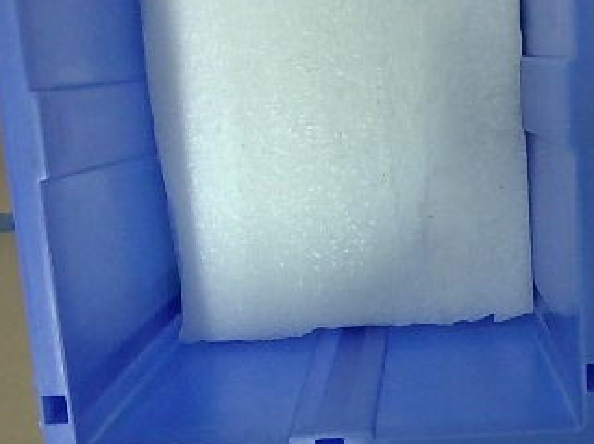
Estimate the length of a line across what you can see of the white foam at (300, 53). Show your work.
Physical size ~ 16.6 cm
Endpoints: (149, 58), (519, 46)
Apparent size = sqrt((519 - 149)**2 + (58 - 46)**2) = 370 px
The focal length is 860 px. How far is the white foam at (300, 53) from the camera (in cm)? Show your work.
Distance from the camera = focal length * physical size / apparent size = 860 * 16.6 / 370 = 38.6 cm
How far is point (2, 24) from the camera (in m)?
0.295
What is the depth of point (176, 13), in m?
0.383
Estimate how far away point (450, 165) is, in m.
0.397
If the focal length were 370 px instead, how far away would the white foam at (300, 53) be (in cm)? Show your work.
Distance from the camera = focal length * physical size / apparent size = 370 * 16.6 / 370 = 16.6 cm
